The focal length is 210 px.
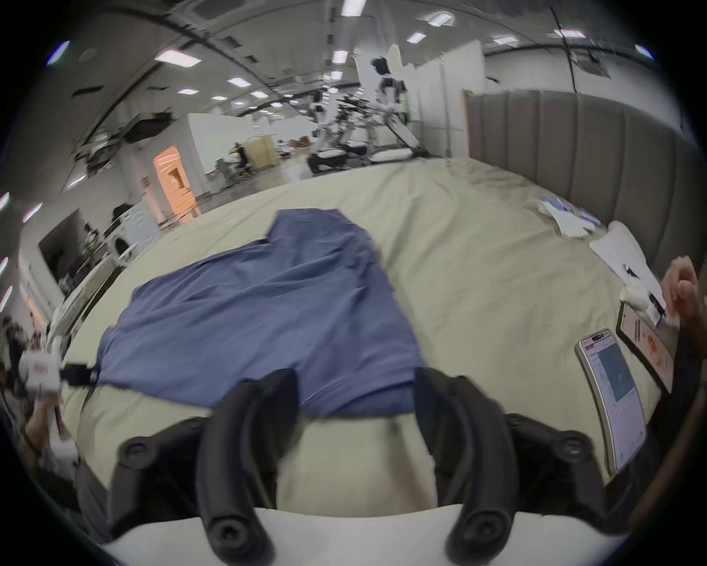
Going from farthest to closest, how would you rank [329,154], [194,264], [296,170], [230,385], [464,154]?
1. [296,170]
2. [329,154]
3. [464,154]
4. [194,264]
5. [230,385]

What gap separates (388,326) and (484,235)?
0.798 feet

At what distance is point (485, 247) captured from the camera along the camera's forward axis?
0.270m

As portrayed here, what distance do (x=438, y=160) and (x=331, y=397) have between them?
105.5cm

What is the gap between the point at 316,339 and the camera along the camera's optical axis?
19.0 centimetres

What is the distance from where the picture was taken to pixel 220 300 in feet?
0.851

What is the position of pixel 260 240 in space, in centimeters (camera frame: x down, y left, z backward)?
(-8.6, 18.8, -39.2)

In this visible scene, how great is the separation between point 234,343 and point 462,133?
333.5 centimetres

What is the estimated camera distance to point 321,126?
2.967 metres

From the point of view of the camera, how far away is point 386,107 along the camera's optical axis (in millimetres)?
1700

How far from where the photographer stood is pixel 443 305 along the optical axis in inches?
8.27

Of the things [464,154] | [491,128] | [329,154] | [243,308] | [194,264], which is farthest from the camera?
[329,154]

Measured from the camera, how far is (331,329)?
0.191 m

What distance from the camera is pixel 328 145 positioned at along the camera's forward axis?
3.562 meters

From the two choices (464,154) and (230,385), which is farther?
(464,154)

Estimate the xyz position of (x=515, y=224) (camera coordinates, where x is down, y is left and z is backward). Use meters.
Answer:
(-0.110, -0.304, -0.306)

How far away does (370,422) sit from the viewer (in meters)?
0.137

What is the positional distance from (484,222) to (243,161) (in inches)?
323.93

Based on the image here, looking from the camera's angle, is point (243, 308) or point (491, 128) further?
point (491, 128)

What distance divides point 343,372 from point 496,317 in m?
0.162

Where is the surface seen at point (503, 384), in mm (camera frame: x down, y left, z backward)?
(85, -126, -132)

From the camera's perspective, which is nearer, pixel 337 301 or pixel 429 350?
pixel 429 350

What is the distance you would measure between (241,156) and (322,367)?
844.1cm
